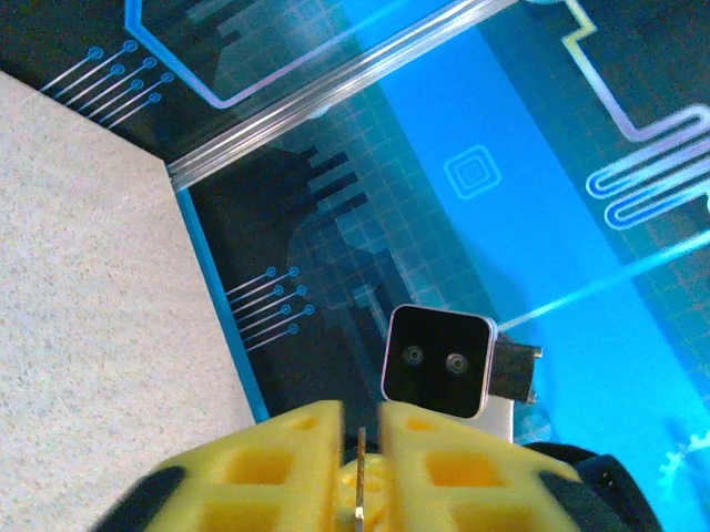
1. Now find how far the surface at (143,42) is from the surface at (586,143). Roughly is fine. Write numbers in words.
six hundred sixty millimetres
2. how far away is the surface at (620,450) from the camera in this shot
Roughly is fine. Write numbers in words.
five hundred ninety-five millimetres
3. i need the depth for the surface at (143,42)
Roughly is fine. Write numbers in words.
five hundred seventy-five millimetres
4. How much distance separates the camera from the surface at (202,39)? Roughly is fine. Write numbers in words.
six hundred six millimetres
